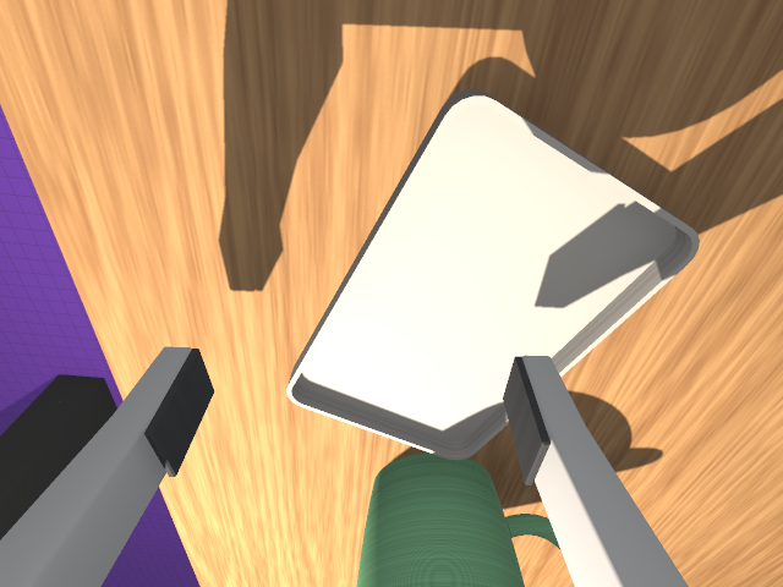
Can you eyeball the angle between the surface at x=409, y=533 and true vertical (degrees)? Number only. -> 3
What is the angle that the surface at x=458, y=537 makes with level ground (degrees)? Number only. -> 87
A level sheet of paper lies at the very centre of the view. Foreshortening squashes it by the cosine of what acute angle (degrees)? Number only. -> 35
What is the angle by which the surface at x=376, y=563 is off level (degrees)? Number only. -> 87
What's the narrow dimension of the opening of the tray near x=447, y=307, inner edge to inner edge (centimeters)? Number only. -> 9
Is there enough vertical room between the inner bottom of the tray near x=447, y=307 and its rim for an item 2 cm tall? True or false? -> False.
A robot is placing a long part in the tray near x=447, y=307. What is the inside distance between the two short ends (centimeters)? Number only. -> 14
